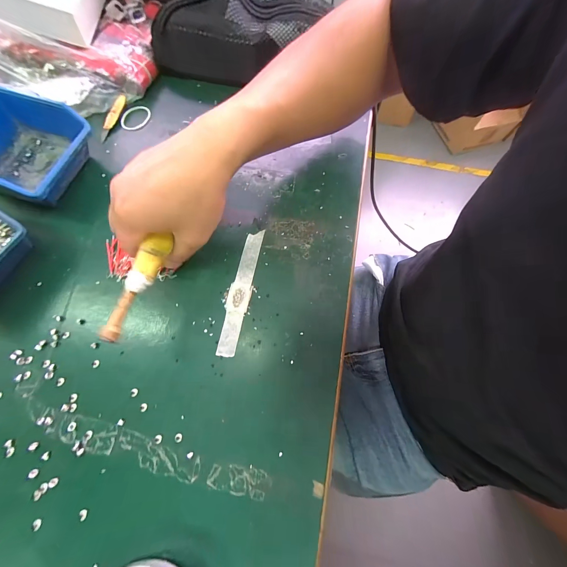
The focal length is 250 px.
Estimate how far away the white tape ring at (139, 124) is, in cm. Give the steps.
Edges: (120, 118), (150, 118)
True size ≈ 4.1 cm
Size in the image = 150 - 120 = 30 px
Depth = focal length * true size / size in the image = 250 * 4.1 / 30 = 34.2 cm
